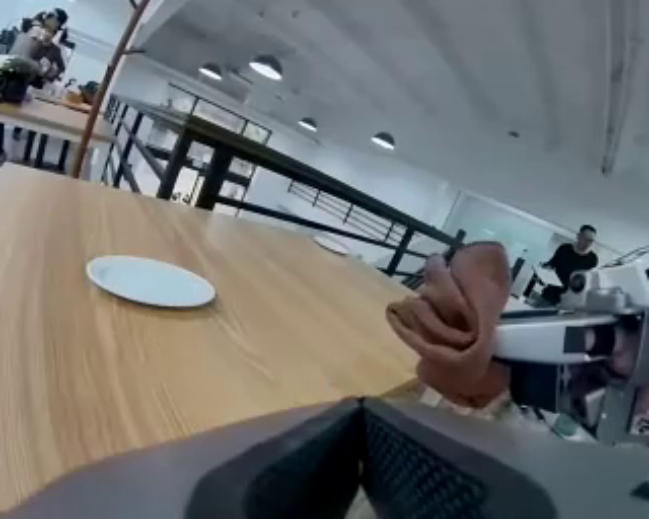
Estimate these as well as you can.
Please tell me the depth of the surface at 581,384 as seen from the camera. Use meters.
about 0.187m
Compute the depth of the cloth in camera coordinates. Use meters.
about 0.167m
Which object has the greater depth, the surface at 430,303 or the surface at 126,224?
the surface at 126,224
